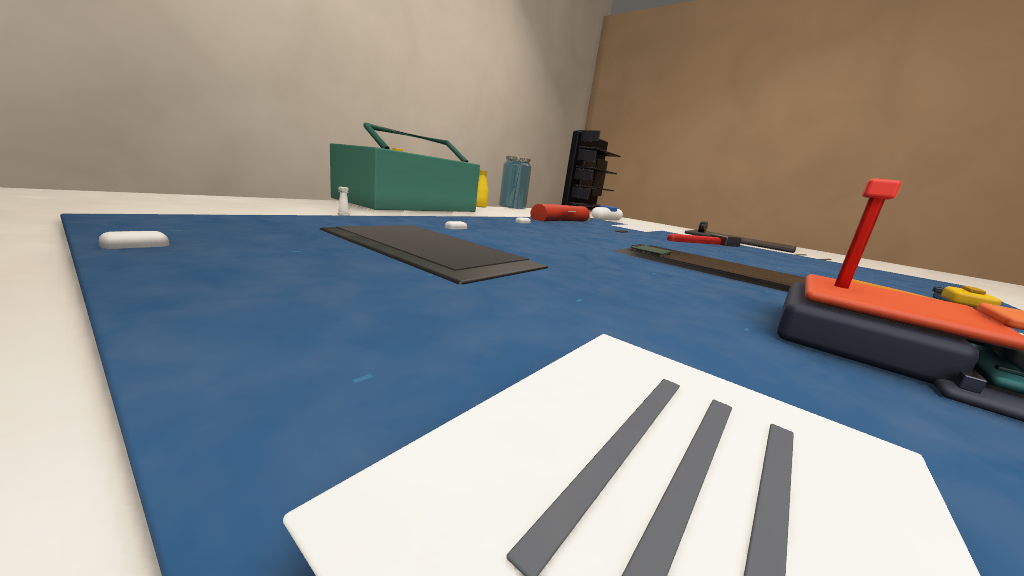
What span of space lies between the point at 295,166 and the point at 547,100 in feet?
5.59

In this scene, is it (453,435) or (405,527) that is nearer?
(405,527)

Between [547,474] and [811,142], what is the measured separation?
272.8cm

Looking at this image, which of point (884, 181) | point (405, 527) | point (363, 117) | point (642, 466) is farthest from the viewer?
point (363, 117)

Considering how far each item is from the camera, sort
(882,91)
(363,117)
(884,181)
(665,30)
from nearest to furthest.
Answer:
(884,181) → (363,117) → (882,91) → (665,30)

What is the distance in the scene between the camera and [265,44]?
3.987ft

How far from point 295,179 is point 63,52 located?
59.5cm

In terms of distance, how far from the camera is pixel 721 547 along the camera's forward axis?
93 millimetres

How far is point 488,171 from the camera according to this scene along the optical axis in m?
2.19

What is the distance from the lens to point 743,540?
0.315ft

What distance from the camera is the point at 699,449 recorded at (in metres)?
0.13

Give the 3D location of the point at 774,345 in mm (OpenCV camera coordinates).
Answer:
(217, 47, 297)

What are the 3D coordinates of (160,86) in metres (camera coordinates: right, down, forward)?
(-1.034, -0.593, 1.058)

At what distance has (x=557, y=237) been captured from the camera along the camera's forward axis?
0.75 meters

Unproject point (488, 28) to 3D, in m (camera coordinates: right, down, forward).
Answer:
(-0.124, -1.371, 1.900)

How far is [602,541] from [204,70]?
1.60m

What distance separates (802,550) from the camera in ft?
0.31

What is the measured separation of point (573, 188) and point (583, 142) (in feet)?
0.74

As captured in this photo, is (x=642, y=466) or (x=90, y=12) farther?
(x=90, y=12)

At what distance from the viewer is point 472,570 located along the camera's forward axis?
8.0 cm

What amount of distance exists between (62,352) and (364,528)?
0.701 ft

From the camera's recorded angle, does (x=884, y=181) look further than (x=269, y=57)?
No

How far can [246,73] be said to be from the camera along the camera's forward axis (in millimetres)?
1198
